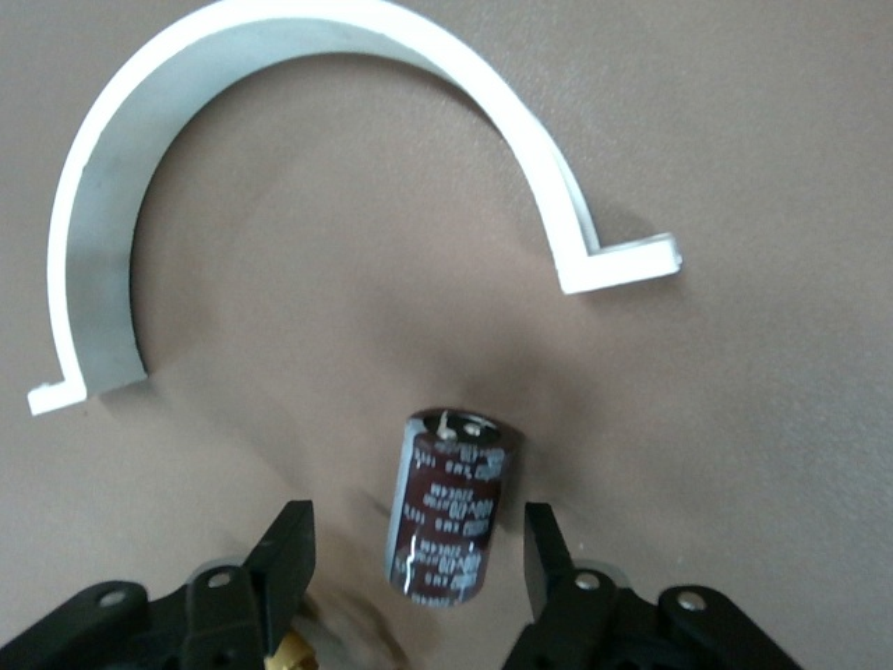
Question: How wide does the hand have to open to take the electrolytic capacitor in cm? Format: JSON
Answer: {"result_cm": 2.7}

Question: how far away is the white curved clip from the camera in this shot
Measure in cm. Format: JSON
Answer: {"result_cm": 16.7}

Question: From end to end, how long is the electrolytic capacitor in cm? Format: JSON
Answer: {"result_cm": 5.2}

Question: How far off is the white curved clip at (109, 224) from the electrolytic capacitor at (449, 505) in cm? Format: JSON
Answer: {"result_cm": 13.6}

